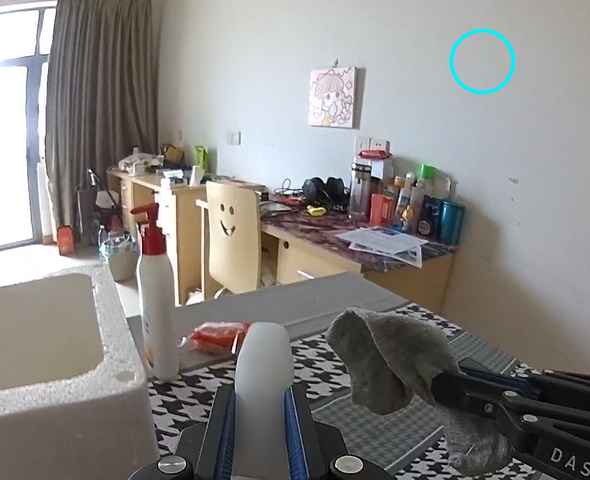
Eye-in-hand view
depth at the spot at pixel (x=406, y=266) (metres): 0.92
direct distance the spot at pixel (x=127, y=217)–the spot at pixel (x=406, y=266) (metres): 2.42
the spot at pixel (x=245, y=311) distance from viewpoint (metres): 0.56
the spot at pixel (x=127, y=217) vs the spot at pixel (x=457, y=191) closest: spot at pixel (x=457, y=191)
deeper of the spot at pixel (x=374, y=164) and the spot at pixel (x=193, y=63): spot at pixel (x=193, y=63)
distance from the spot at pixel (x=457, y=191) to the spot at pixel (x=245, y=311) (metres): 1.00
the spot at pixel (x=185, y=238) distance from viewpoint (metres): 1.86
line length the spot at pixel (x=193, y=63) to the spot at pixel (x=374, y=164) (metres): 2.13
